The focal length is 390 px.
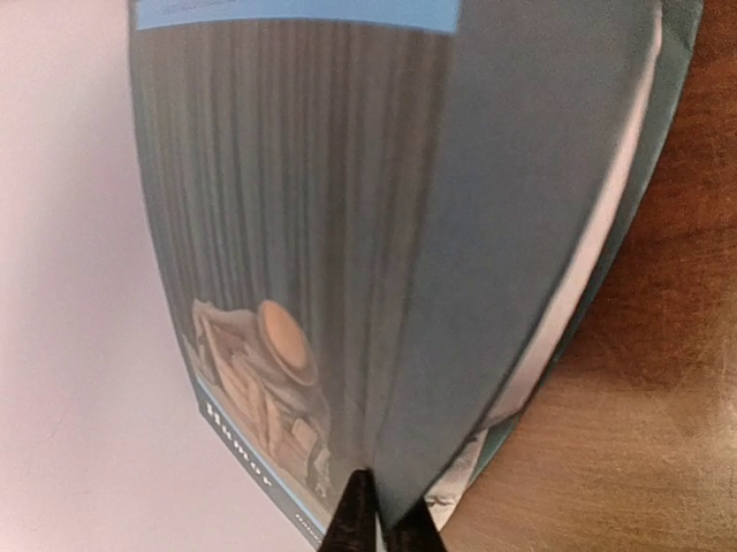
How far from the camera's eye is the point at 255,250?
0.107 m

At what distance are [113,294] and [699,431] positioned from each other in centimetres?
28.8

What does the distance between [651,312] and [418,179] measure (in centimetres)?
5.6

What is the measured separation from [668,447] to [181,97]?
17.4 centimetres

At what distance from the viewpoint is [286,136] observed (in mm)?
80

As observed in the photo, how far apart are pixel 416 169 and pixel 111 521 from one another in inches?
11.26

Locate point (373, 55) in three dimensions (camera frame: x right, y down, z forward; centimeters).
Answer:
(-0.1, -4.0, 5.9)

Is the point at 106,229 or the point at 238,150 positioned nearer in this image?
the point at 238,150

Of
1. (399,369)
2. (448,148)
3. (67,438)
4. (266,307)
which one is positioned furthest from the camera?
(67,438)

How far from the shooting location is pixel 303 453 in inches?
5.20

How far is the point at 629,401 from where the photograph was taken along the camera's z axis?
77 mm

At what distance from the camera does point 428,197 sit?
6.3cm

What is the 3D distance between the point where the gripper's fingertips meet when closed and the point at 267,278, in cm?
6.6

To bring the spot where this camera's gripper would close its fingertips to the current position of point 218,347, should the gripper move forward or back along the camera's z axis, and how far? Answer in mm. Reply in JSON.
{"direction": "forward", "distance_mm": 68}

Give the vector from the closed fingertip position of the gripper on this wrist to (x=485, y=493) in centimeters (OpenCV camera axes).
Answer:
(3.9, 2.4, 3.5)

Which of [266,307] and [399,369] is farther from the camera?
[266,307]

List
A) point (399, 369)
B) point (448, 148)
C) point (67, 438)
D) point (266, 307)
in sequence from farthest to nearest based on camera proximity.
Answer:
1. point (67, 438)
2. point (266, 307)
3. point (399, 369)
4. point (448, 148)

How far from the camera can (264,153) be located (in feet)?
0.289

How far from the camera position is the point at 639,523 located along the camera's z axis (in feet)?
0.275

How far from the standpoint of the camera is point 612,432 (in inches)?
3.26

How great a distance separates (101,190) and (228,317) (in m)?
0.164

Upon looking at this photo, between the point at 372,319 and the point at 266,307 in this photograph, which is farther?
the point at 266,307

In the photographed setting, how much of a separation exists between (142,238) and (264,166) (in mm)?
187

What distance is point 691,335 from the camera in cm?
6.2

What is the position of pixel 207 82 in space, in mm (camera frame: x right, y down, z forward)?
(-49, -59, 93)

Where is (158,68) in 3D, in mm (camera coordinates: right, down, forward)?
(-81, -81, 112)

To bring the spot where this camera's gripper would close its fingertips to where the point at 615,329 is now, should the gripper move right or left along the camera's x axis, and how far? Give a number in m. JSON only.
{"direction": "right", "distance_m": 0.051}
